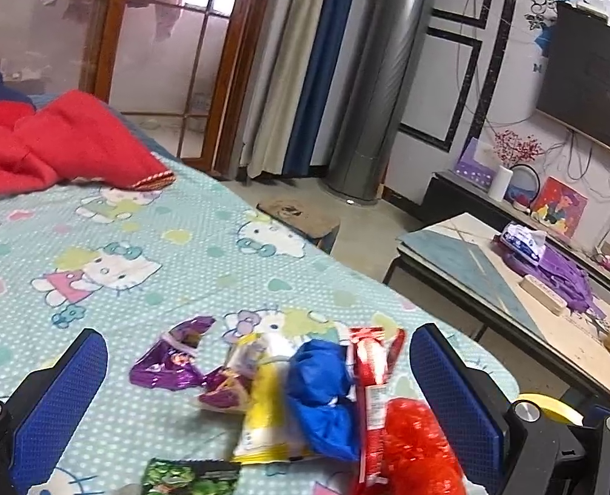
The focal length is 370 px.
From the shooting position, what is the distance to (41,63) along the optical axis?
1191 mm

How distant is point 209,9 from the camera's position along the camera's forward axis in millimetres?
1672

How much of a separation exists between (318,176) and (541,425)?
267.3 centimetres

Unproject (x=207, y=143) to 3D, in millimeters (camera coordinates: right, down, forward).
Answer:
(-580, -629, 2134)

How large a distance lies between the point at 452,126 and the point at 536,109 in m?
0.609

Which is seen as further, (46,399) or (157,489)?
(157,489)

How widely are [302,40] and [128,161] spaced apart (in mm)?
1729

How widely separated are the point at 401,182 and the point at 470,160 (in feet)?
1.864

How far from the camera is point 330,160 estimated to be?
2647 millimetres

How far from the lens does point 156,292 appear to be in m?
0.308

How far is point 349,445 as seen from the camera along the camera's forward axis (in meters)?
0.197

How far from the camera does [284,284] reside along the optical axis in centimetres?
38.5

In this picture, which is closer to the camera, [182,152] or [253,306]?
[253,306]

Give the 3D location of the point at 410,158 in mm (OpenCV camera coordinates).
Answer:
(755, -618, 2525)

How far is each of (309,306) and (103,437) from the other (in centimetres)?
23.0

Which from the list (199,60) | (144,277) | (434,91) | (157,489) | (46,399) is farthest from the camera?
(434,91)

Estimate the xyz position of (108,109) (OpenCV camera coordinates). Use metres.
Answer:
(-0.262, -0.188, 0.431)

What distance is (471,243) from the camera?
114.6 cm

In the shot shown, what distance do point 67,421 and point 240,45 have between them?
7.240 ft

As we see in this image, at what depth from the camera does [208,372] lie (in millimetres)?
254

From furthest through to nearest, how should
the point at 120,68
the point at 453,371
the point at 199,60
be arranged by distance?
the point at 199,60 > the point at 120,68 > the point at 453,371

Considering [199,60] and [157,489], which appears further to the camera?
[199,60]

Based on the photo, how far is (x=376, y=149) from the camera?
7.746 feet
